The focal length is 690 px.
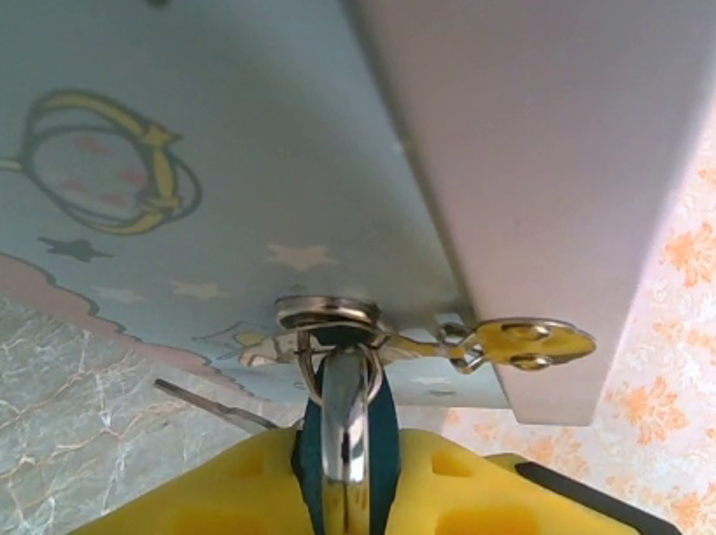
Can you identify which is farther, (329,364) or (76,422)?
(76,422)

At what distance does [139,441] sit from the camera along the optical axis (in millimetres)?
198

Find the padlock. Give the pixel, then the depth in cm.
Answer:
(345, 430), 6.8 cm

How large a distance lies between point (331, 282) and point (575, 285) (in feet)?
0.077

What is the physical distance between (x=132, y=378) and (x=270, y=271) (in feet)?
0.430

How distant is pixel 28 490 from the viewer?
16.4 cm

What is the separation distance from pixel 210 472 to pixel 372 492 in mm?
20

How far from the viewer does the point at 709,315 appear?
1.977ft

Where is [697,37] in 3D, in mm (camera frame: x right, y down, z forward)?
(19, -13, 37)

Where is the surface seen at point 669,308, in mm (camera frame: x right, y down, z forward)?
(274, 36, 613)

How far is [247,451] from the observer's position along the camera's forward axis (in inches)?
3.43

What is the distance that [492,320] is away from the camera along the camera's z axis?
0.075 metres

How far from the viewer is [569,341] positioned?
80 mm

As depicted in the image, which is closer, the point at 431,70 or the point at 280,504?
the point at 431,70

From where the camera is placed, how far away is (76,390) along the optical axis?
16.7 centimetres

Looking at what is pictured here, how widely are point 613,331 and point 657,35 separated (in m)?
0.045

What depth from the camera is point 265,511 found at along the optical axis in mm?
72
